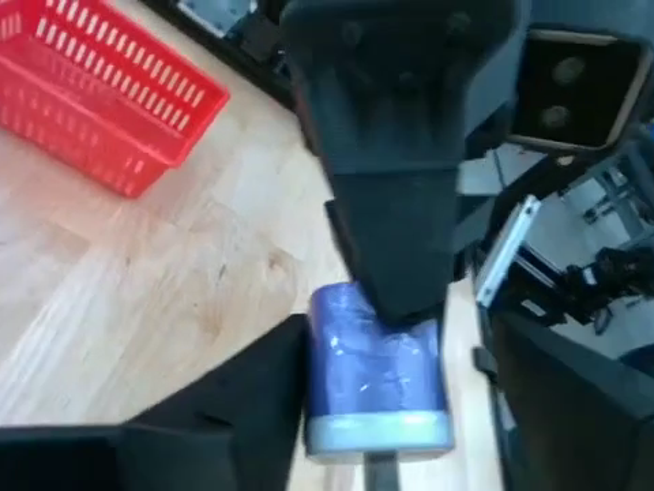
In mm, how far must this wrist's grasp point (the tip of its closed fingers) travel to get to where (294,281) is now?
254

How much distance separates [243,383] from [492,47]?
0.284ft

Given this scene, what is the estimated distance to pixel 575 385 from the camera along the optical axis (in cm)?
6.9

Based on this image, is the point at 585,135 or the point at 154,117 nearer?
the point at 585,135

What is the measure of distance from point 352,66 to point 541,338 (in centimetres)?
6.9

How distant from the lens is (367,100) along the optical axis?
0.312 ft

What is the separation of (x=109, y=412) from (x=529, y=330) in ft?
0.711

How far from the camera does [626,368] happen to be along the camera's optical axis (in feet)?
0.229

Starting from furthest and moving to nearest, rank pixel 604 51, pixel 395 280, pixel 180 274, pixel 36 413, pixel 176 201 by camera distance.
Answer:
pixel 176 201 > pixel 180 274 > pixel 36 413 > pixel 604 51 > pixel 395 280

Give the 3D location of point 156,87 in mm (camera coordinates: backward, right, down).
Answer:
(-351, -131, -121)

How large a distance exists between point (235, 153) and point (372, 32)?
1.064ft

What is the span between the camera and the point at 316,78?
0.094 meters

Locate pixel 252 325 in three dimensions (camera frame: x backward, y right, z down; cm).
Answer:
(-31.0, -5.1, 5.5)

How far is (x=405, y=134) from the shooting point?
9.2cm

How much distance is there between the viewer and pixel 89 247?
0.273 metres

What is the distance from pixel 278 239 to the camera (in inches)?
14.77

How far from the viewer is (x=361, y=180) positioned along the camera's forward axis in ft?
0.290

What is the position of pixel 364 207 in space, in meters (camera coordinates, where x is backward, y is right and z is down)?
(-0.088, 0.008, -0.007)

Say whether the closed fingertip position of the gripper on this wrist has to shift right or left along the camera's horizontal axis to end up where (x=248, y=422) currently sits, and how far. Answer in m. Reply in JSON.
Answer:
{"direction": "left", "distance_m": 0.030}

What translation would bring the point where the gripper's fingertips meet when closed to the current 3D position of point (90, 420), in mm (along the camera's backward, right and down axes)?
(-113, -133, 65)

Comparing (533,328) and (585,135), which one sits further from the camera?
(585,135)

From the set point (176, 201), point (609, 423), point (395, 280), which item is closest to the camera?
point (609, 423)

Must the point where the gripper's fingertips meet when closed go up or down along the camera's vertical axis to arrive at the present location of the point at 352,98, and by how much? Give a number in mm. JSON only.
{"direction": "up", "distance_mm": 52}

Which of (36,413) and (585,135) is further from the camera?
(36,413)

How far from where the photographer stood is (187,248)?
1.033 ft

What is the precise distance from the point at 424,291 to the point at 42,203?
26.7cm

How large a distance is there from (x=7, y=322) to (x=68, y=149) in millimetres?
111
